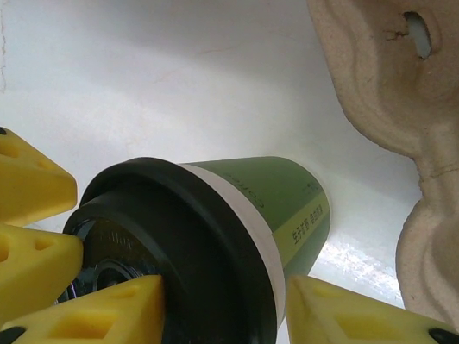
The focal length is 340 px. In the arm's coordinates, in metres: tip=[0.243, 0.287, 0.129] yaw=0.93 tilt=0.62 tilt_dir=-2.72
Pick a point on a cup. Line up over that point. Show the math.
Cup: pixel (267, 197)
Going straight down, the gripper lands at: (238, 281)
Error right in the image: about -0.009 m, ignoring height (the point only appears right of the landing spot because of the viewpoint)
Error up in the image: about 0.016 m
Image right, in the arm's axes = (cos(yaw), sin(yaw)) = (cos(0.93), sin(0.93)) = (0.598, 0.802)
Image up, in the arm's axes = (-sin(yaw), cos(yaw)) = (-0.802, 0.598)
Move = error right * image right + error up * image up = -0.009 * (0.598, 0.802) + 0.016 * (-0.802, 0.598) = (-0.018, 0.002) m
Target = tip + move = (0.243, 0.287) + (-0.018, 0.002) = (0.225, 0.289) m
Length of the move = sqrt((-0.018)^2 + 0.002^2) = 0.018 m
Lined up before the move (within 0.02 m)? 0.018 < 0.02, so yes
